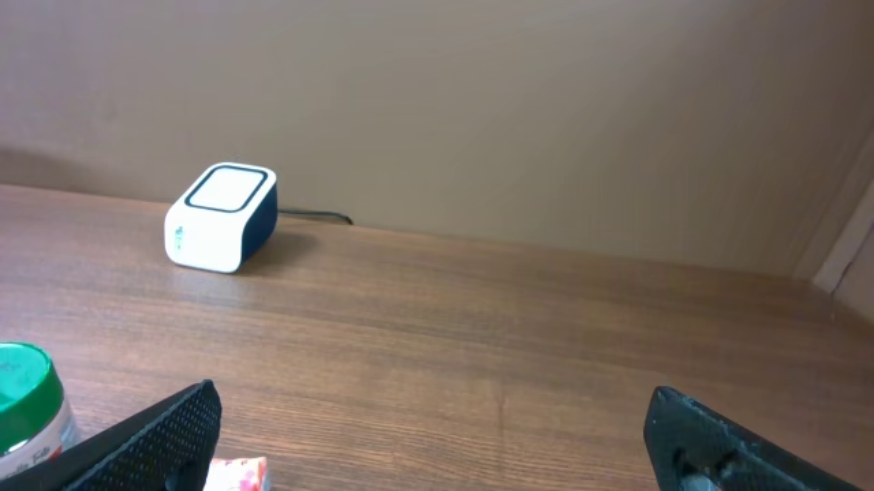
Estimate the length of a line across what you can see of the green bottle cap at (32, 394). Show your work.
True size ≈ 4.8 cm
Endpoints: (32, 345), (32, 437)
Size in pixels = 437 − 345 = 92 px
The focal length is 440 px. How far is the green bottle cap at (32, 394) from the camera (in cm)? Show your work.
Distance from the camera = focal length × true size ÷ size in pixels = 440 × 4.8 ÷ 92 = 23.0 cm
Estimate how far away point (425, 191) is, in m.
0.624
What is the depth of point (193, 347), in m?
0.375
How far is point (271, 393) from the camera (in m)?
0.338
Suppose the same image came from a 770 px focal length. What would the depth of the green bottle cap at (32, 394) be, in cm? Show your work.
Distance from the camera = focal length × true size ÷ size in pixels = 770 × 4.8 ÷ 92 = 40.2 cm
